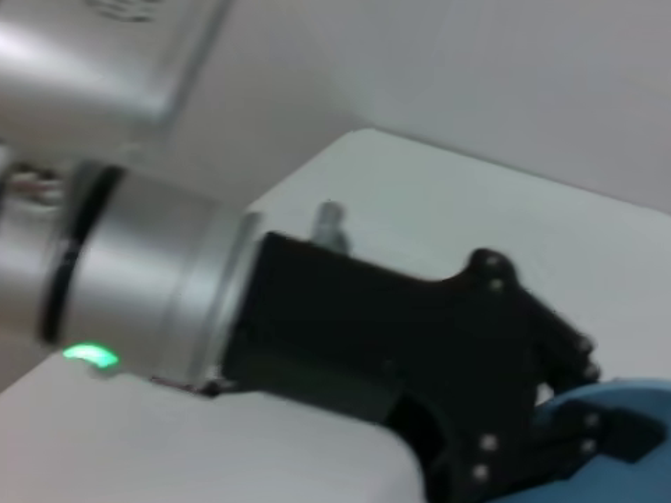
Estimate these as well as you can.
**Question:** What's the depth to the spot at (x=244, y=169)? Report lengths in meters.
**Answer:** Roughly 1.095 meters from the viewpoint.

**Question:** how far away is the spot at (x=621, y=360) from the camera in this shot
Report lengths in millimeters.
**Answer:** Maybe 480 millimeters.

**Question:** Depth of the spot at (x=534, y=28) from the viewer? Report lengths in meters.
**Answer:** Somewhere near 0.518 meters.

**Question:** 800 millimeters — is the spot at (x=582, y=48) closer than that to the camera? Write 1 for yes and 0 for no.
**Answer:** 1

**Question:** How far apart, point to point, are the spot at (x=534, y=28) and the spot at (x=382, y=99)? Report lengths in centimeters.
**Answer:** Approximately 25.0 centimeters.

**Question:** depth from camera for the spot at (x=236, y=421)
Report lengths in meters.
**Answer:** Around 0.582 meters.

